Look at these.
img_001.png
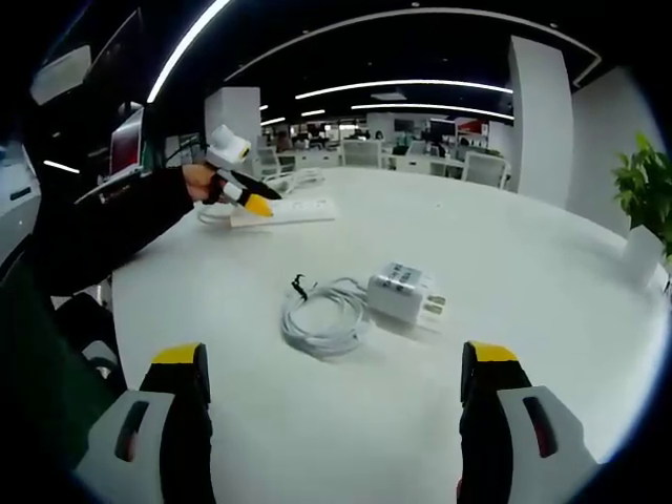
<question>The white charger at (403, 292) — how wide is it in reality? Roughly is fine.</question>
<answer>5 cm</answer>
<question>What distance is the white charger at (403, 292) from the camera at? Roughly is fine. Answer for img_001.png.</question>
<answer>Roughly 17 cm.</answer>
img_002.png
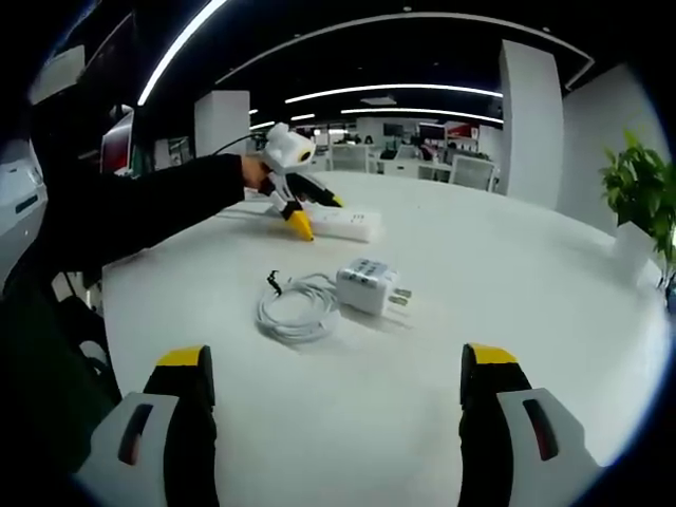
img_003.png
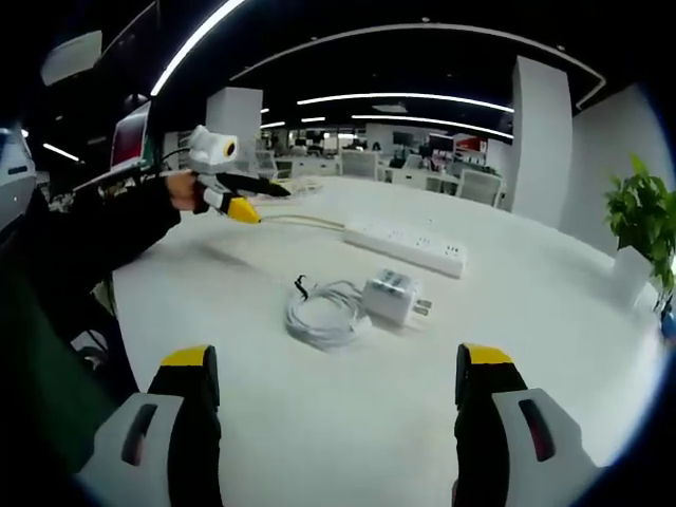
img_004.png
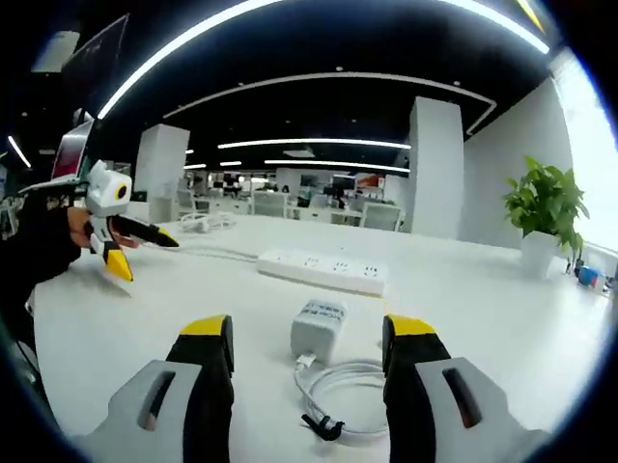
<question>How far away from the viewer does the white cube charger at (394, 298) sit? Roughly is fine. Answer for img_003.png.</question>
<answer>Maybe 20 cm.</answer>
